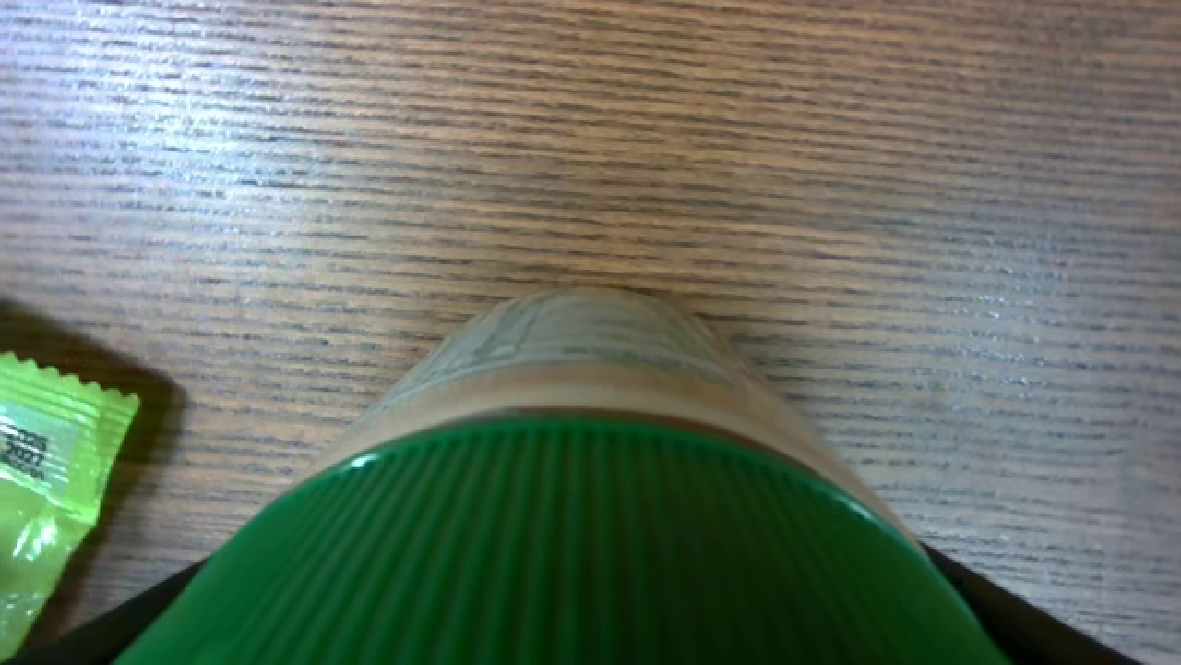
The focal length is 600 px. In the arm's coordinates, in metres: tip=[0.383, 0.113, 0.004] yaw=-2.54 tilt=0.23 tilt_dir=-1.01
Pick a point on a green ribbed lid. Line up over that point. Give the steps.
Green ribbed lid: pixel (526, 538)
Spot straight below the gripper: (583, 505)
Gap right in the image ~ -0.005 m
Gap up in the image ~ 0.026 m, ignoring height (the point only appears below the landing spot because of the viewpoint)
Image right, in the arm's axes = (cos(yaw), sin(yaw)) = (cos(-2.54), sin(-2.54)) = (-0.824, -0.566)
Image up, in the arm's axes = (-sin(yaw), cos(yaw)) = (0.566, -0.824)
Move = gap right * image right + gap up * image up = -0.005 * (-0.824, -0.566) + 0.026 * (0.566, -0.824) = (0.019, -0.019) m
New position = tip + move = (0.383, 0.113) + (0.019, -0.019) = (0.402, 0.094) m
Length of the move = sqrt(0.019**2 + (-0.019)**2) = 0.027 m
Lined up before the move (within 0.02 m)? 0.027 >= 0.02, so no
